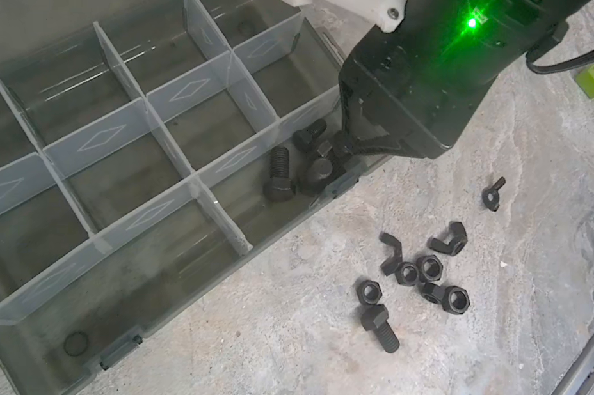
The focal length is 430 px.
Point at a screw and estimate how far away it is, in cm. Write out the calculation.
Position in the image: (276, 188)
Opposite edges: (278, 146), (278, 201)
Apparent span = 201 - 146 = 55 px
Real span ≈ 4.4 cm
Depth = focal length × real span / apparent span = 430 × 4.4 / 55 = 34.4 cm
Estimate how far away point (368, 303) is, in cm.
34.9
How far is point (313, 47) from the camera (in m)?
0.37
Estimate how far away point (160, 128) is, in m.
0.30
